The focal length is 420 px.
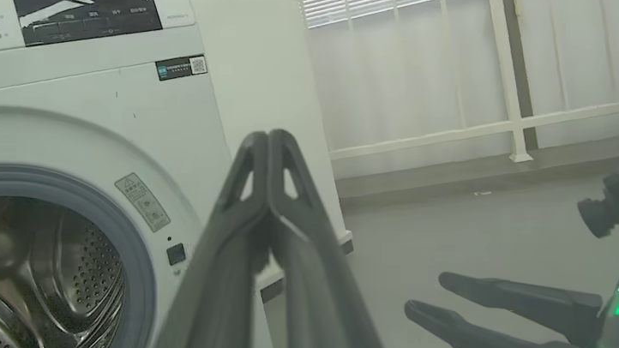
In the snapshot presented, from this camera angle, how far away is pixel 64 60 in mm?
436

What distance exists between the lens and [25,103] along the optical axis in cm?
42.3

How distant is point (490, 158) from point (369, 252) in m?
0.748

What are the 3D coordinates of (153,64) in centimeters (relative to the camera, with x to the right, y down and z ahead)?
(-19.2, -13.2, 49.2)

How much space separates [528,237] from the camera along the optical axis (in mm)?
1392

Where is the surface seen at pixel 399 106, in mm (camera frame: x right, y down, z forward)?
(388, -293, 1830)

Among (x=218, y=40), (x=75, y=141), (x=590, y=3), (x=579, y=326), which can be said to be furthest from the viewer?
(x=590, y=3)

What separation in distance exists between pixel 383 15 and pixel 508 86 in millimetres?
576

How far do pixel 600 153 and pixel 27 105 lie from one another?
77.90 inches

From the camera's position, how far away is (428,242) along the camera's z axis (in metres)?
1.490

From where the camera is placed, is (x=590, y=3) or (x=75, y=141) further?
(x=590, y=3)

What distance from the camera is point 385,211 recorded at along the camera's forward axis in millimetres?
1803

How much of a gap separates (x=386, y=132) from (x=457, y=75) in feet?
1.265

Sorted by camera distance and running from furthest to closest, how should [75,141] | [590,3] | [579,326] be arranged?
[590,3]
[75,141]
[579,326]

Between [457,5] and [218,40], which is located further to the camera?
[457,5]

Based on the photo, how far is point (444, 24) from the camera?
1.660 metres

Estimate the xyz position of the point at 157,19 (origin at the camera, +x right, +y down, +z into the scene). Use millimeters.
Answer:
(-191, -192, 494)

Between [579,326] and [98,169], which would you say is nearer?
[579,326]

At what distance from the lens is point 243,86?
1.188 meters

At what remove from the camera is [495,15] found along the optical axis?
1.607 meters

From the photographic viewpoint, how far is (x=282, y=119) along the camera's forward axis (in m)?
1.280

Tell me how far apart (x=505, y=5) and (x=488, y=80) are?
29.8 centimetres

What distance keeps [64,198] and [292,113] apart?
91.8 centimetres
